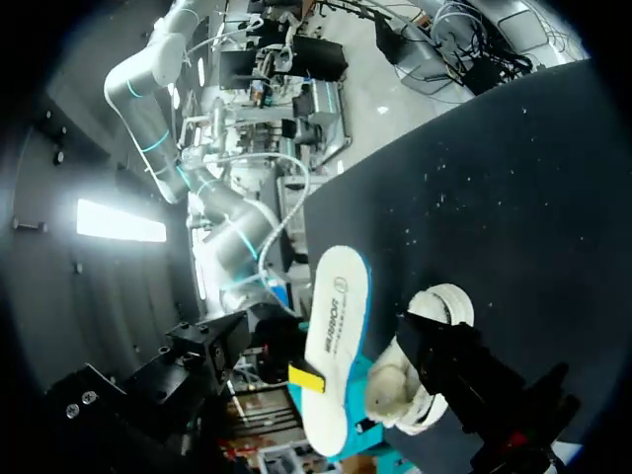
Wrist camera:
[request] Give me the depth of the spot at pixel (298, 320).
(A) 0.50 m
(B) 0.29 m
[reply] (B)
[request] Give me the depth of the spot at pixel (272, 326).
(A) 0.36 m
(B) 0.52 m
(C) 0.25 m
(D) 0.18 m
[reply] (C)
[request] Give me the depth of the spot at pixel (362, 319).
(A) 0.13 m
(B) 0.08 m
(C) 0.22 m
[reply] (A)
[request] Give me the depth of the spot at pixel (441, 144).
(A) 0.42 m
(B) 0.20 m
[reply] (B)
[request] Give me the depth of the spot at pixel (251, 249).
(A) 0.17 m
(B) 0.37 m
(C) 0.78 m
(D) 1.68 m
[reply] (B)
